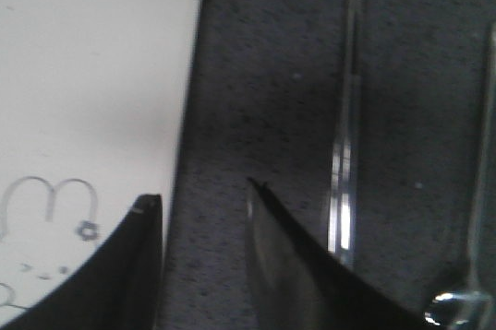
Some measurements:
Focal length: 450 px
What's the straight-line gap from fingertip to the spoon handle @ column 474, row 231? (in cm)
20.6 centimetres
